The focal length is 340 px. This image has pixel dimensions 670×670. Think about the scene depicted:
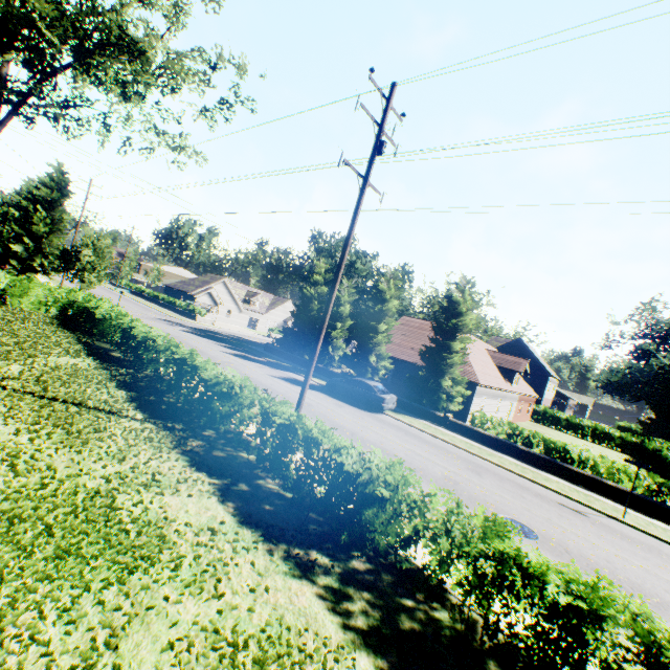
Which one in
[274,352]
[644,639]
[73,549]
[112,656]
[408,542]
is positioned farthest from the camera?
[274,352]

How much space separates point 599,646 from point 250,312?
206 ft

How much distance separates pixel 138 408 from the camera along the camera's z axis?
35.0 ft

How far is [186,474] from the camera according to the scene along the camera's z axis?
303 inches

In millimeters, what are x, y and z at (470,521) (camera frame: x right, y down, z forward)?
(2254, 3107, 5570)

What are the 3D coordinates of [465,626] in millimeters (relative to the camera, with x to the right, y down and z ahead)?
(2190, 4899, 5629)

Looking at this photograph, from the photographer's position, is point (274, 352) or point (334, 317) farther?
point (274, 352)

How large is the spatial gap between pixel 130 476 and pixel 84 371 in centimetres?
758

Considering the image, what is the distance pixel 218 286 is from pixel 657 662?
59865 mm

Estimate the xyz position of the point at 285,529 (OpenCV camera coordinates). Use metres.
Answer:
(-1.01, 3.94, 6.80)

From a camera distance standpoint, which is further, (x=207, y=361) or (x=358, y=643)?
(x=207, y=361)

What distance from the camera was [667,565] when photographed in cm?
1059

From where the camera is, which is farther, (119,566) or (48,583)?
(119,566)

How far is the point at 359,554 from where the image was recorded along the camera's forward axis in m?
6.70

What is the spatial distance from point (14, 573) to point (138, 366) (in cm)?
1220

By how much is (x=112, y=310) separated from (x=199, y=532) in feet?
53.8

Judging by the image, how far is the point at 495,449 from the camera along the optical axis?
65.3 feet

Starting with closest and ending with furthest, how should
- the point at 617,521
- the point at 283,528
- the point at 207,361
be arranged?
the point at 283,528, the point at 207,361, the point at 617,521

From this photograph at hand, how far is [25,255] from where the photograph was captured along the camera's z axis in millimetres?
31734

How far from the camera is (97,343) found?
1747cm

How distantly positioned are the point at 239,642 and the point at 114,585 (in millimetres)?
1861

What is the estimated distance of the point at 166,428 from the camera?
9.67 metres

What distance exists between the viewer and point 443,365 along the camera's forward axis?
23859 millimetres
